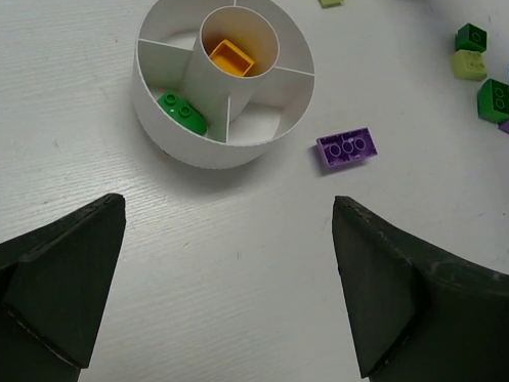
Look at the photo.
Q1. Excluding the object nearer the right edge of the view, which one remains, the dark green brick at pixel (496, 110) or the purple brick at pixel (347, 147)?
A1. The purple brick.

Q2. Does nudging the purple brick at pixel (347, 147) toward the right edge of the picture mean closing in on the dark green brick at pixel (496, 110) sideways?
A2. Yes.

